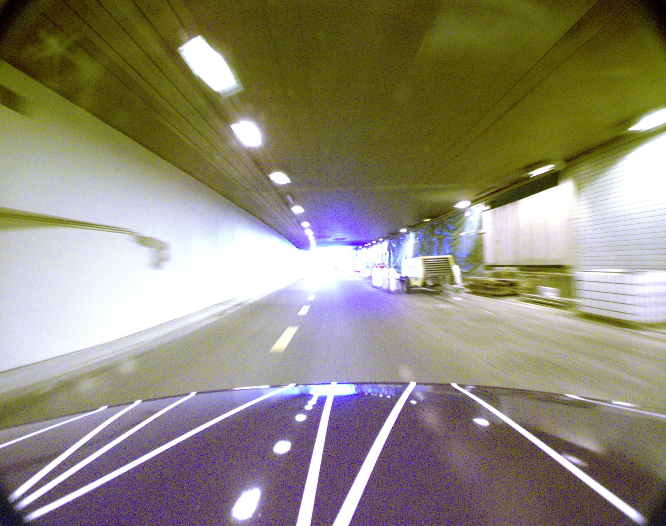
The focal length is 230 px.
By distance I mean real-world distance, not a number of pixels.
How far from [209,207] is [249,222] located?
4.26 metres

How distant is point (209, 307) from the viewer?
8.42 metres

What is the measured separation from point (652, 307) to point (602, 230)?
253 centimetres

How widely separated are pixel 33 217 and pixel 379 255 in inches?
1181

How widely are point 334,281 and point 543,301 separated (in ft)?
48.7

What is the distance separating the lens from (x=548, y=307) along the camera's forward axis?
23.5 feet

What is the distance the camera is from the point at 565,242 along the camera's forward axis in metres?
7.21

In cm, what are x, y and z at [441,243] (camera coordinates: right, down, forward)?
(698, -146, 1531)

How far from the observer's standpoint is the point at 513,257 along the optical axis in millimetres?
9290

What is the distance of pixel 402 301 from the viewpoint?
9478mm

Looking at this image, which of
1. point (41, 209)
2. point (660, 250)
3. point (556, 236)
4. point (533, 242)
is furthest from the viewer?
point (533, 242)

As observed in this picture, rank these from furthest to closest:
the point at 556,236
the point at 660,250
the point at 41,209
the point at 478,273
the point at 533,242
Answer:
1. the point at 478,273
2. the point at 533,242
3. the point at 556,236
4. the point at 660,250
5. the point at 41,209

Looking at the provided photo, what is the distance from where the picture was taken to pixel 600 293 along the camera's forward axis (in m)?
5.21

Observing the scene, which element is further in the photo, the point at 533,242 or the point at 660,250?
the point at 533,242

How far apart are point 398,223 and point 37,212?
17.0 m

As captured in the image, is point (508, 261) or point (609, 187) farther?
point (508, 261)

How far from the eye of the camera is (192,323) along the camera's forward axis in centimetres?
668

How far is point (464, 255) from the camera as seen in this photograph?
1245 cm

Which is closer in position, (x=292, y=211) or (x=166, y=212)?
(x=166, y=212)

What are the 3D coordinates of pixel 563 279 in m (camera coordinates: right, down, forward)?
(7.13, 0.43, 7.28)

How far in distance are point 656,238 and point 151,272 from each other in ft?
38.5

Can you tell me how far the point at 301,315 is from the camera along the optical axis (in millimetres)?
7771

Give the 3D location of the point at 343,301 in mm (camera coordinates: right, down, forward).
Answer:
(388, 1543, 10173)
